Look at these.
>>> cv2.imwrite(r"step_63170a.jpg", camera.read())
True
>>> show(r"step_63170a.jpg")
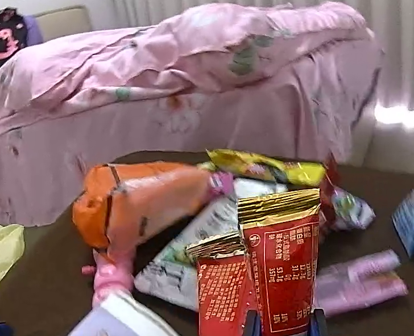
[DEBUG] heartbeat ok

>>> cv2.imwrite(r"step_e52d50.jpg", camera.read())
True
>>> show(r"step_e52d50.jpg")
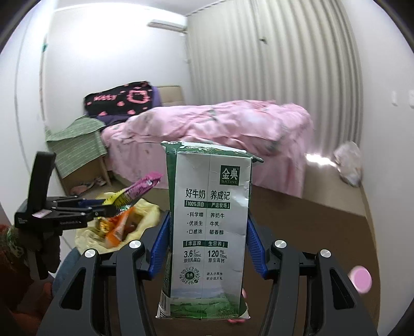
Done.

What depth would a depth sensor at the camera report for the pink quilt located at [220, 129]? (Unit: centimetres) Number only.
56.8
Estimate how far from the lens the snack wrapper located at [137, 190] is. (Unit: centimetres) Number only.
23.2
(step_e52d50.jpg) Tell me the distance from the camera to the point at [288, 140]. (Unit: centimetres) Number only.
49.7
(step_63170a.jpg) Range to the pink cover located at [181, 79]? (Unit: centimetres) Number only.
54.7
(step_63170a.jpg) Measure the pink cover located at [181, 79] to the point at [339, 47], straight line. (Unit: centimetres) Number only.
46.5
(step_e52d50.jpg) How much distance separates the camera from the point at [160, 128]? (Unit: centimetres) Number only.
67.6
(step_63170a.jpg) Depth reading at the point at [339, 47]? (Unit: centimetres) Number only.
79.8
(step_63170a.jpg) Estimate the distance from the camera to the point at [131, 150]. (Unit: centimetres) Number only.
65.8
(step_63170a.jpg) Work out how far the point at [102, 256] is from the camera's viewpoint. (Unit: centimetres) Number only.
27.0
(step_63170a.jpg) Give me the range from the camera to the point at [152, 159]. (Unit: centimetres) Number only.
50.6
